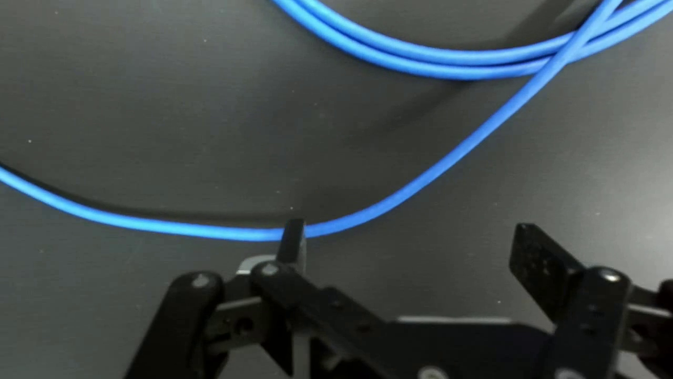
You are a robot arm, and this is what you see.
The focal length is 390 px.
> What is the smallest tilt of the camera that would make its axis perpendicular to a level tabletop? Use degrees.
30°
